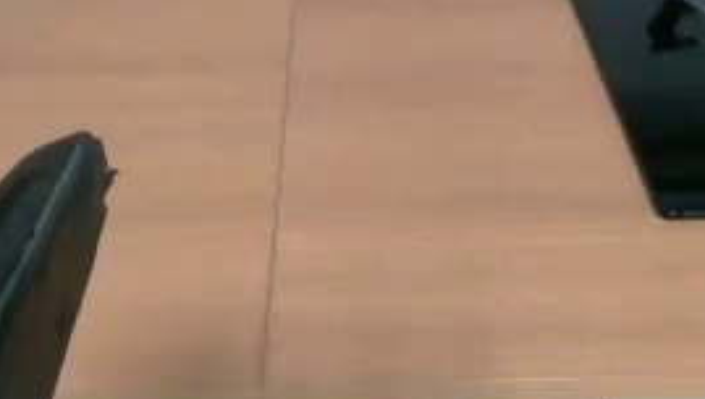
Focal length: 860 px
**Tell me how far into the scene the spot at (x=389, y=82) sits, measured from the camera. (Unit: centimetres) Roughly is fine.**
48 centimeters from the camera.

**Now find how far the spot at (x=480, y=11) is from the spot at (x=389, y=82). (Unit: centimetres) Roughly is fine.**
Straight line: 9 centimeters.

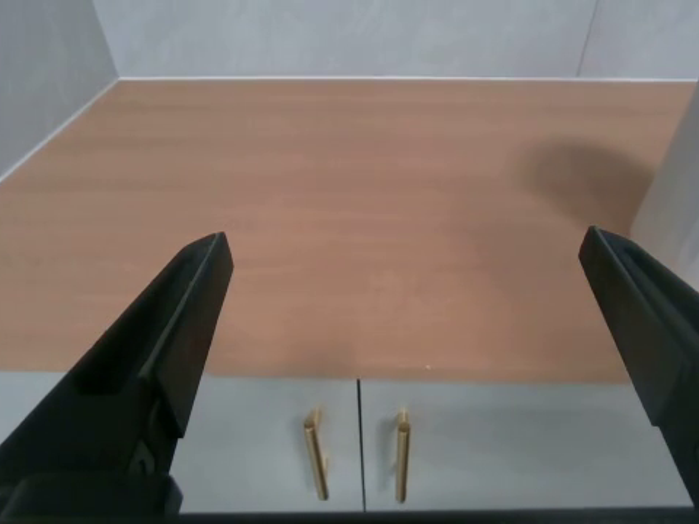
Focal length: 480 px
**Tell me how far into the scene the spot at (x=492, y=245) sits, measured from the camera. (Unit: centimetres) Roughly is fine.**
41 centimeters from the camera.

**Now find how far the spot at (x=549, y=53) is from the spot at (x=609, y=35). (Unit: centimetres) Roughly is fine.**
Straight line: 9 centimeters.

